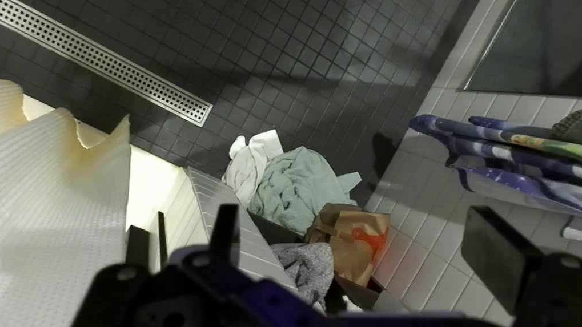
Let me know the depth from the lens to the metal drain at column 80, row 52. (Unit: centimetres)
about 108.7 centimetres
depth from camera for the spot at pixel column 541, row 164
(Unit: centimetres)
about 78.1 centimetres
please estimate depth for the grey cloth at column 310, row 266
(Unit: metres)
about 0.894 metres
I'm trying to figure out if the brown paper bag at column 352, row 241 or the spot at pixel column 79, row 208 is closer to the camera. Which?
the spot at pixel column 79, row 208
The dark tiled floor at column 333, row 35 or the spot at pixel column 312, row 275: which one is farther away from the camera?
the dark tiled floor at column 333, row 35
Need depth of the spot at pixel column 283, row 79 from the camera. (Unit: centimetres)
about 128.2 centimetres
